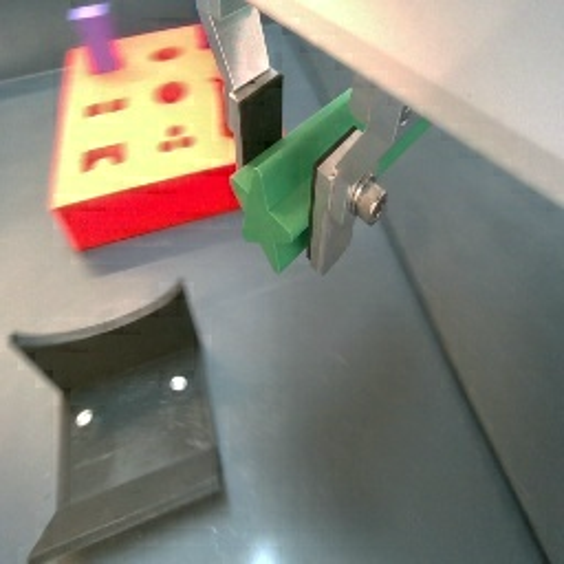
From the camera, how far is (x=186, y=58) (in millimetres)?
433

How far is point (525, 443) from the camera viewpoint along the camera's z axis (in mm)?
247

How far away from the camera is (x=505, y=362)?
0.263m

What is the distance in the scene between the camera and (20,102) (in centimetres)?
48.0

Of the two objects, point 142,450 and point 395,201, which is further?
point 395,201

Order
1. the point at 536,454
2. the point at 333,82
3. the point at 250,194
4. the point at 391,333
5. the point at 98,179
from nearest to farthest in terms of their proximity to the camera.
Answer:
the point at 250,194 → the point at 536,454 → the point at 391,333 → the point at 98,179 → the point at 333,82

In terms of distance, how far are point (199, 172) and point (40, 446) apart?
0.732 ft

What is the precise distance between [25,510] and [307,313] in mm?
250

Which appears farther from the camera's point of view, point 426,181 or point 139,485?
point 426,181

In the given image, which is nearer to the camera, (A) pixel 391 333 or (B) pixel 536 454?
(B) pixel 536 454

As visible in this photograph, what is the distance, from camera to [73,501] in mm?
249

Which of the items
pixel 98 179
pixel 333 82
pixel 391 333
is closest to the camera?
pixel 391 333

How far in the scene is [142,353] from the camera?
0.285 m

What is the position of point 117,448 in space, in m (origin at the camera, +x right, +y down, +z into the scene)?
(-0.123, 0.097, 0.265)

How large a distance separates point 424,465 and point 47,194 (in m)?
0.444

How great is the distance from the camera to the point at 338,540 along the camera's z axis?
0.243 metres

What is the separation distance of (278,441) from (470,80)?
9.74 inches

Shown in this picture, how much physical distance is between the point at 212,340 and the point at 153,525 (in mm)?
118

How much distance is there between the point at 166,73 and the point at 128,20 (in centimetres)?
16.4

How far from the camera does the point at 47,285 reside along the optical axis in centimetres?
34.2

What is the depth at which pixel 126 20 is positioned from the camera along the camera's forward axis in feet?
1.672

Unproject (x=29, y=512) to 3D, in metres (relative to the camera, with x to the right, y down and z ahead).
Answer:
(-0.182, 0.128, 0.252)

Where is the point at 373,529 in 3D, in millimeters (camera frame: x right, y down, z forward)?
(70, 134, 245)
